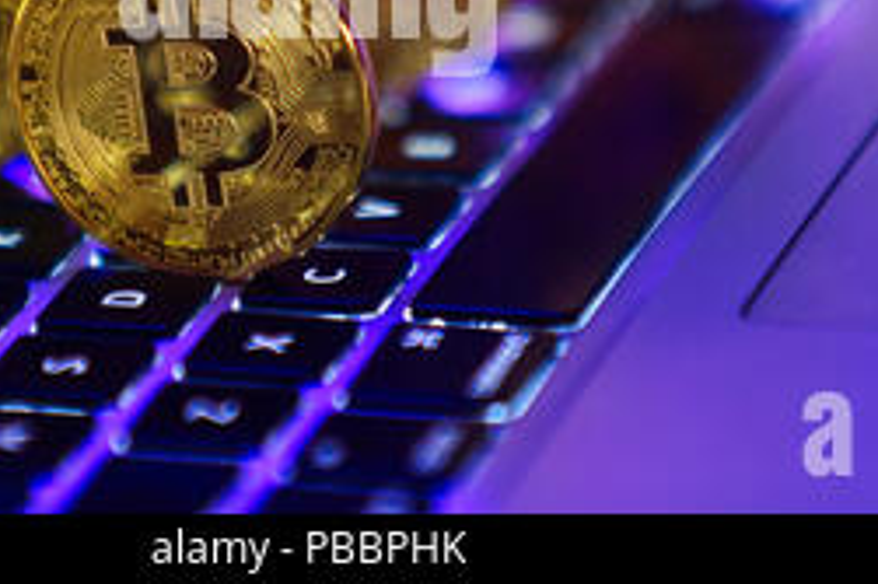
From the viewpoint of this photo, the black keyboard key near column 603, row 169 is 42.9 cm away.
The gold bitcoin coin near column 190, row 92 is at a depth of 40.3 cm.
The surface at column 501, row 351 lies at a distance from the gold bitcoin coin near column 190, row 92 of about 4.3 cm.
The photo places the surface at column 480, row 253 at a depth of 41.0 cm.
